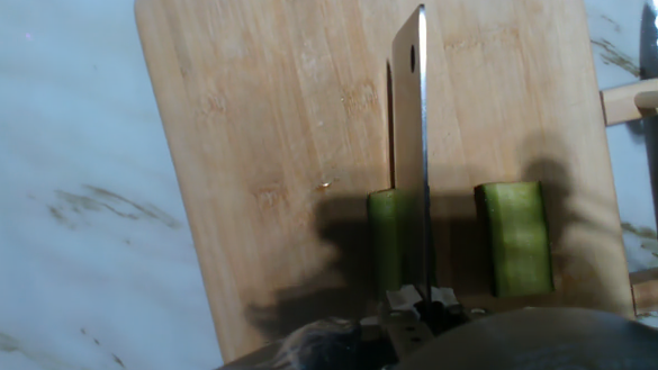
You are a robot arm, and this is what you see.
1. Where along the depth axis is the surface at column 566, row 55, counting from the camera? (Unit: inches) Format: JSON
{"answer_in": 10.8}
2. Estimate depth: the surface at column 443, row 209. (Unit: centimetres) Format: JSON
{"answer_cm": 28.3}
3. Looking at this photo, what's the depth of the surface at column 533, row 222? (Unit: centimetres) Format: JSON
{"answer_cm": 26.3}
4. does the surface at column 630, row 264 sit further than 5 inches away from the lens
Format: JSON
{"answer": true}
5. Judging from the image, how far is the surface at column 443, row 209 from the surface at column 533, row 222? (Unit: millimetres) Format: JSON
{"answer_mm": 47}
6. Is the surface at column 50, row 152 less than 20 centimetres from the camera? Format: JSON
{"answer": false}
